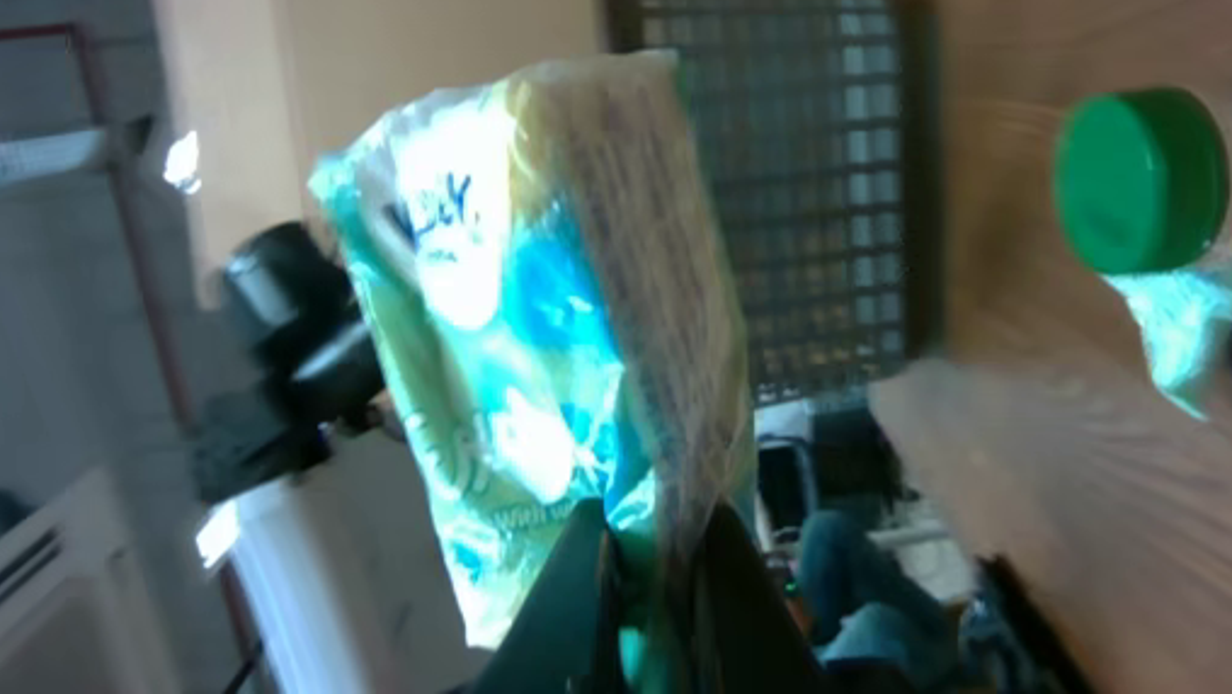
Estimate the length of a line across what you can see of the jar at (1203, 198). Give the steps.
Physical size ~ 6.4 cm
Endpoints: (1195, 87), (1209, 268)
Size in the image = sqrt((1209 - 1195)**2 + (268 - 87)**2) = 182 px
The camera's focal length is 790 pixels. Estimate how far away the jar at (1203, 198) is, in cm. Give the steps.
Depth = focal length * physical size / size in the image = 790 * 6.4 / 182 = 27.8 cm
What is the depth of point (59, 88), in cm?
301.6
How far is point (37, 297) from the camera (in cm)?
302.6
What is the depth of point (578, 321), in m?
0.076
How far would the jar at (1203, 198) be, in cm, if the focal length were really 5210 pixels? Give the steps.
Depth = focal length * physical size / size in the image = 5210 * 6.4 / 182 = 183.2 cm
